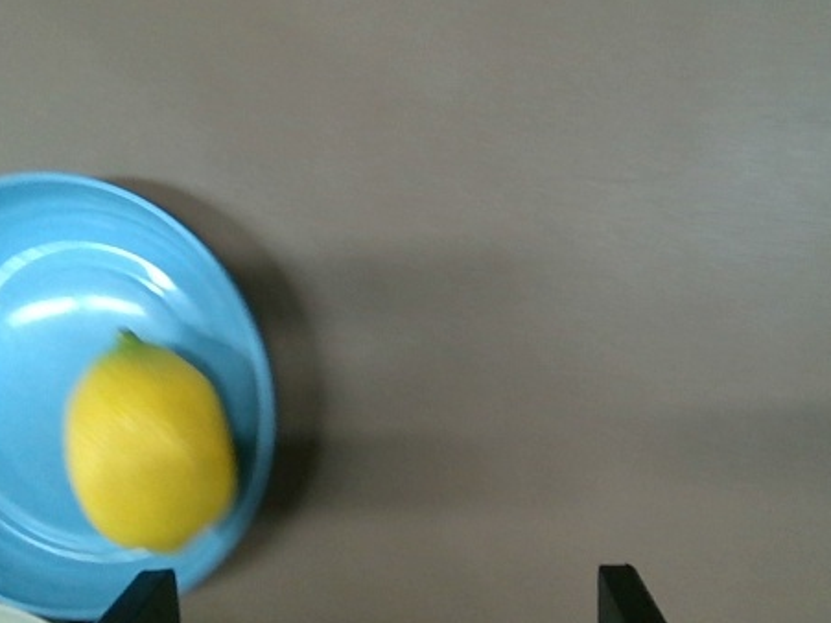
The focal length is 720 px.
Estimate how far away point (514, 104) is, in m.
0.29
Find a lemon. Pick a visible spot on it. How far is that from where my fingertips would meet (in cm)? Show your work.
Where the fingertips would meet: at (390, 576), depth: about 16.4 cm
Lemon: at (148, 437), depth: about 28.0 cm
Ahead = object depth - fingertip depth = 28.0 - 16.4 = 11.6 cm
Right of the fingertips: about -10.3 cm
Down from the fingertips: about -1.2 cm
Distance = sqrt(ahead^2 + right^2 + down^2) = sqrt(11.6^2 + (-10.3)^2 + (-1.2)^2) = 15.6 cm
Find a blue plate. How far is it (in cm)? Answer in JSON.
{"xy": [0, 293], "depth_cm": 32.7}
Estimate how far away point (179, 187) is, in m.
0.32
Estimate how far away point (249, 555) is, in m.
0.33
